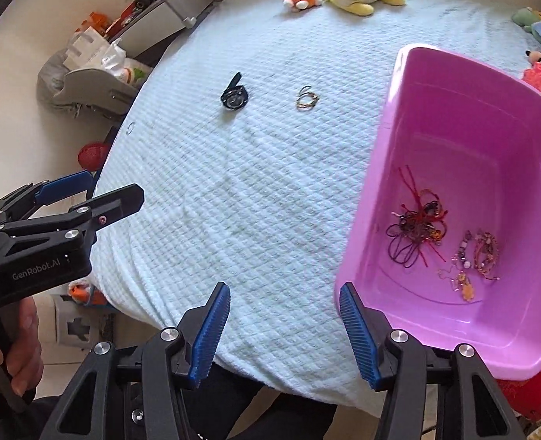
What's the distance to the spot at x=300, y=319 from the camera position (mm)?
356 mm.
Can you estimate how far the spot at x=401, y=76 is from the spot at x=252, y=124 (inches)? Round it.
14 in.
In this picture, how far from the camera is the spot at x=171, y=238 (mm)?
511 mm.
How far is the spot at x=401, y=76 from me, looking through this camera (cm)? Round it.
20 cm.
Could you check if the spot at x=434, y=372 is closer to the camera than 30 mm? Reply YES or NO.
NO.
